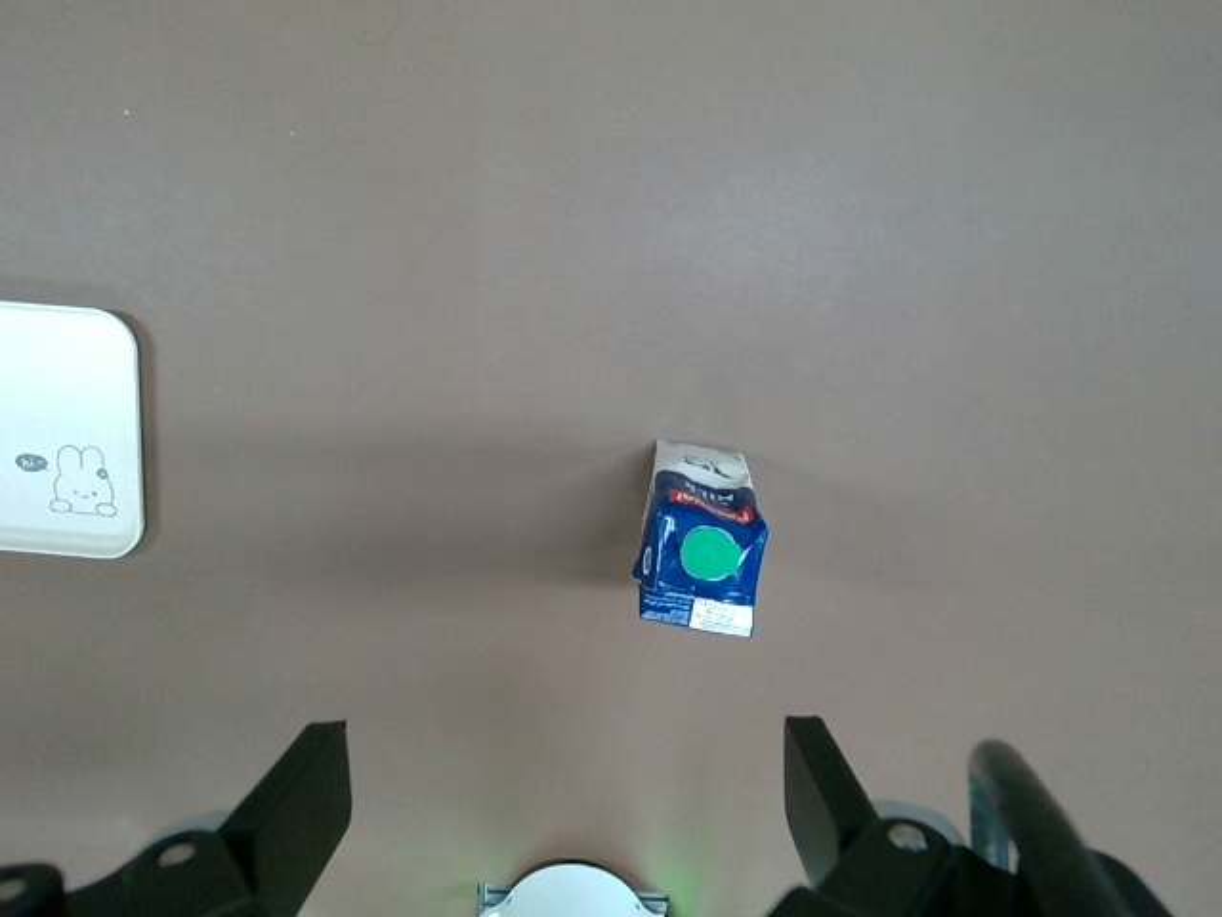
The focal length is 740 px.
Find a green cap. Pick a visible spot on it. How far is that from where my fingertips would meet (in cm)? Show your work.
Where the fingertips would meet: at (566, 730), depth ~ 16.4 cm
Green cap: at (711, 554), depth ~ 44.0 cm
Forward = object depth - fingertip depth = 44.0 - 16.4 = 27.6 cm
Right of the fingertips ~ 6.8 cm
Down from the fingertips ~ -0.4 cm
Straight-line distance = sqrt(forward**2 + right**2 + down**2) = sqrt(27.6**2 + 6.8**2 + (-0.4)**2) = 28.4 cm
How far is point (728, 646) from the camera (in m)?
0.667
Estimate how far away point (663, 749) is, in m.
0.689
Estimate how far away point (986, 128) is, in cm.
57.6
